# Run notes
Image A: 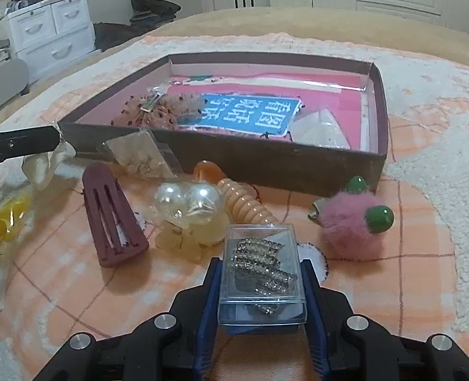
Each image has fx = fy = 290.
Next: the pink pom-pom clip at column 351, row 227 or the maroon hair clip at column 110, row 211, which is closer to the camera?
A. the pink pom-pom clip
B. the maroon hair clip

A.

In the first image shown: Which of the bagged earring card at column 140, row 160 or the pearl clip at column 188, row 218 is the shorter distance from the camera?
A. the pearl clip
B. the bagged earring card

A.

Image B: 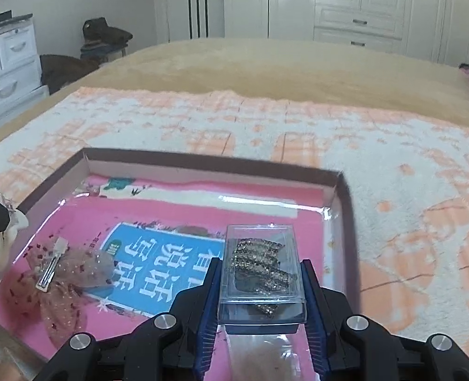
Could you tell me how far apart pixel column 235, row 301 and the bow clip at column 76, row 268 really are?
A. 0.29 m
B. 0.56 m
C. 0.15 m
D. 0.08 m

C.

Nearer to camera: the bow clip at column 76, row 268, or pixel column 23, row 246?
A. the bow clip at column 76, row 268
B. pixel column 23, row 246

A.

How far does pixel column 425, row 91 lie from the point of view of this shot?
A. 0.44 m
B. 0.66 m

B.

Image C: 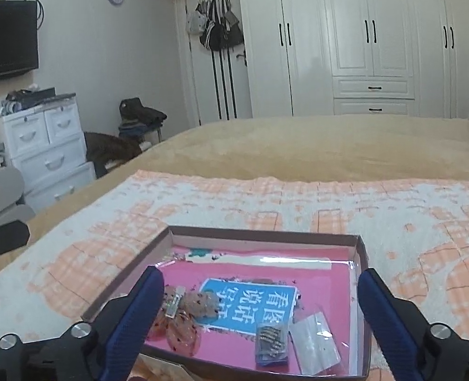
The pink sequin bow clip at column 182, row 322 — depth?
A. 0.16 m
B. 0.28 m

B.

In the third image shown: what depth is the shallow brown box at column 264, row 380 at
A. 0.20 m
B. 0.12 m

A.

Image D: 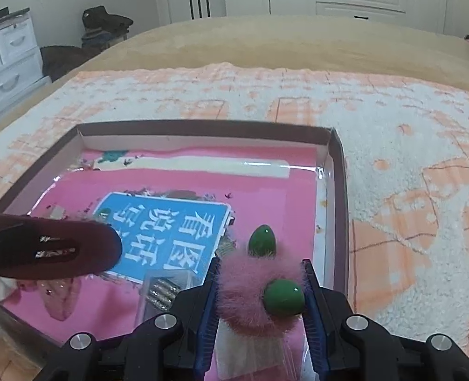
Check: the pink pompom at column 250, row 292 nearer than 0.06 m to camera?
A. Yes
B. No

B.

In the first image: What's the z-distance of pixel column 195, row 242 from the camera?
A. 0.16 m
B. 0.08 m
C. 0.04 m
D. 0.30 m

A.

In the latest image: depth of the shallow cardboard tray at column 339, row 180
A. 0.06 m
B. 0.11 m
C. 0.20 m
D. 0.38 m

C.

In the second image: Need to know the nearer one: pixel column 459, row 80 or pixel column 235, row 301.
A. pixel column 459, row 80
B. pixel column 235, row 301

B.

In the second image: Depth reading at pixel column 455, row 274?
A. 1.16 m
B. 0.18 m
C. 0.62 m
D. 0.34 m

B.

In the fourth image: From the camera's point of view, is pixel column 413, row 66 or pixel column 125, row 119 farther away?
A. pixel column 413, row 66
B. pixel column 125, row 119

A.

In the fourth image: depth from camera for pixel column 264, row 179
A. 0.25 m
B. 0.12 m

A.

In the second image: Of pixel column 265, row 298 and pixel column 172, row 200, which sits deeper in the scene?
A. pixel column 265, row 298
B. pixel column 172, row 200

B.

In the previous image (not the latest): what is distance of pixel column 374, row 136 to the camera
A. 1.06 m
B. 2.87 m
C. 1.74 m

A.

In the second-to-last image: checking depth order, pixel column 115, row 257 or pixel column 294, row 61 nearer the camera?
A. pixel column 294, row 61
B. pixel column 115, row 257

B.

